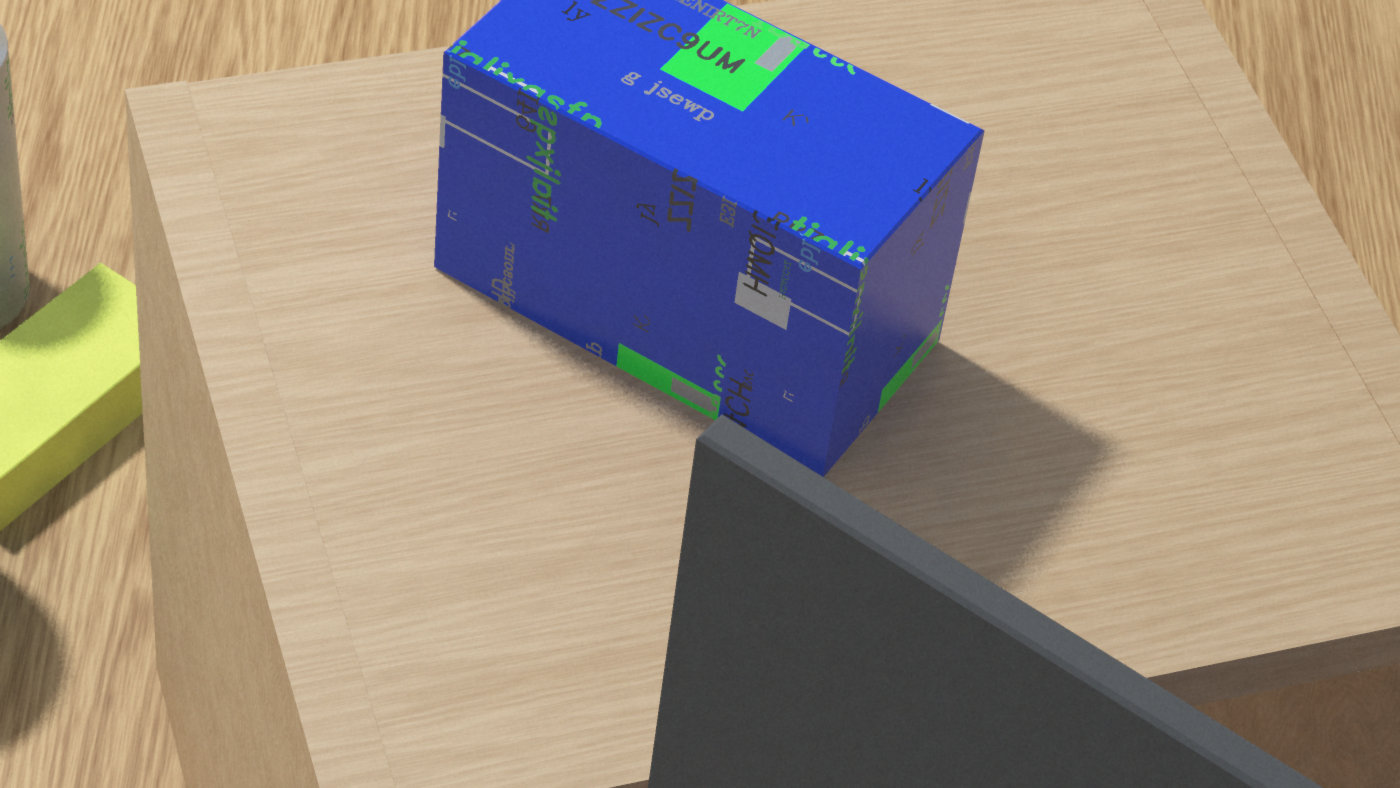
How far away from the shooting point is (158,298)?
0.947m

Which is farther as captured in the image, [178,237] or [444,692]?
[178,237]

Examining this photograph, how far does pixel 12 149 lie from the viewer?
3.906 feet

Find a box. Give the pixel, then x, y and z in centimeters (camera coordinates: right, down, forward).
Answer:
(704, 206), at (0.1, -4.7, 82.4)

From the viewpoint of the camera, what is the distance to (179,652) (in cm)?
106.0

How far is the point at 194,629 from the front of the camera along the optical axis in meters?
1.003

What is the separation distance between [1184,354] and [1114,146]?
0.083m

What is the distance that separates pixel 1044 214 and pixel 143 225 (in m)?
0.262

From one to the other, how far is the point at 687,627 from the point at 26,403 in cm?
60.3

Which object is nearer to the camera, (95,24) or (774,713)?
(774,713)

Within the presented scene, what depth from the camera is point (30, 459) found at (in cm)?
117.3

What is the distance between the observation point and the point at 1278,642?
0.844 metres

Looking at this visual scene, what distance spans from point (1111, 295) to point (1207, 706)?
188mm

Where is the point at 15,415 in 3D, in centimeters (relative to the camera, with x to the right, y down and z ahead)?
(-24.8, 0.8, 118.2)

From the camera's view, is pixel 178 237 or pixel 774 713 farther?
pixel 178 237

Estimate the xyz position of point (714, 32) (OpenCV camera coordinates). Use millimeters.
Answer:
(4, -95, 858)

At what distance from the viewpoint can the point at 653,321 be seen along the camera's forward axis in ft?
2.836

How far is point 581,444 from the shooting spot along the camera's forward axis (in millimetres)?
867
